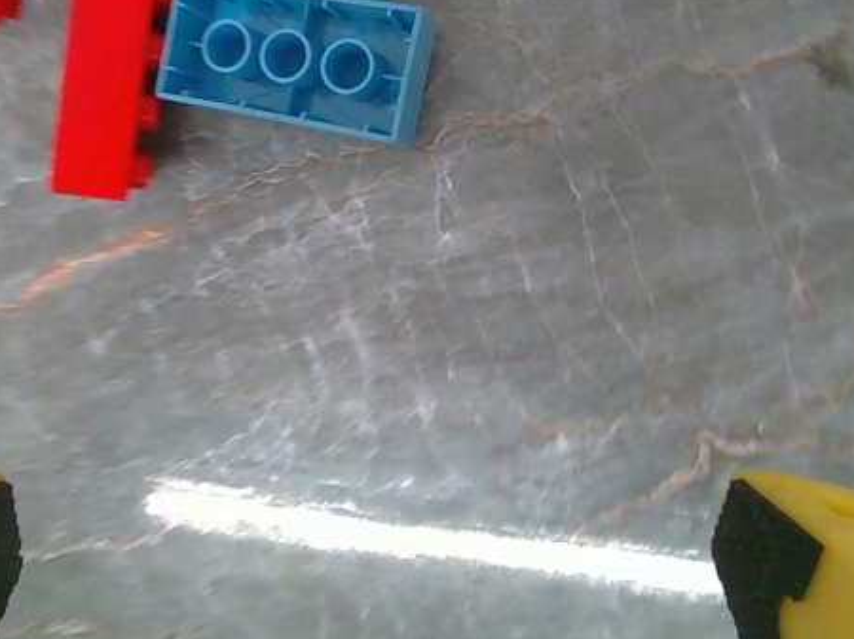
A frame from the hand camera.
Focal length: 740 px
In the photo, which way is away from the red brick @ (111, 65) for the gripper, vertically speaking? -> Down
Must the long light blue brick @ (289, 55) go left or right to be in the horizontal centre of the picture? -> Right
Looking through the camera, how would the long light blue brick @ (289, 55) have to move, left/right, up/down and forward/back, to end up at the red brick @ (111, 65)? -> Left by 45 millimeters, down by 2 millimeters, back by 0 millimeters
